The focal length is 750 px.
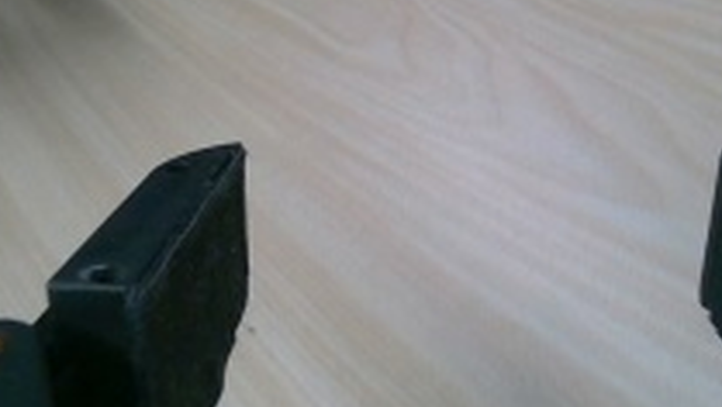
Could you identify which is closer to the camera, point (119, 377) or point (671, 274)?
point (119, 377)

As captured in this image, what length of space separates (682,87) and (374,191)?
9.8cm

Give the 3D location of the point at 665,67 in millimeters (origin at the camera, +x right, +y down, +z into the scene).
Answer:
(94, -42, 225)

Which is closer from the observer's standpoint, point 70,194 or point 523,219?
point 523,219

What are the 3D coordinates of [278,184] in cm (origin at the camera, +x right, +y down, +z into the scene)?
(-2.7, -0.7, 24.6)

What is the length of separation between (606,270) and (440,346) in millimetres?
47

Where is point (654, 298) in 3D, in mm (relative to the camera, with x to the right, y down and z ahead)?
(73, 23, 185)

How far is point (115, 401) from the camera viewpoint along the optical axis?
72 millimetres

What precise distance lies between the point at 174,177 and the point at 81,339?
1.02 inches

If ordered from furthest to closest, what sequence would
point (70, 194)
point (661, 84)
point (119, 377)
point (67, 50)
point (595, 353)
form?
point (67, 50)
point (70, 194)
point (661, 84)
point (595, 353)
point (119, 377)

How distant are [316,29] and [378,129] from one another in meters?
0.06

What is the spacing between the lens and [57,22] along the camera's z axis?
13.57 inches

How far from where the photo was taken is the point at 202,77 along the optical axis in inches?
11.41

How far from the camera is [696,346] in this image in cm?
17.5

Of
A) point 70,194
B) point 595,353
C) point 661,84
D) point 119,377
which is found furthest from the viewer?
point 70,194

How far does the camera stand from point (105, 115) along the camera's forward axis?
0.29m

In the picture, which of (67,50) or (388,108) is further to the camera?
(67,50)

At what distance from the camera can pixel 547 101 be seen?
0.758ft

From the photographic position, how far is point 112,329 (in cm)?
6.9

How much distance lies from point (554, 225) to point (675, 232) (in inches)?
1.24

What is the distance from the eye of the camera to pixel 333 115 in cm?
25.6

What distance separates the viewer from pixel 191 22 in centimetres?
31.4
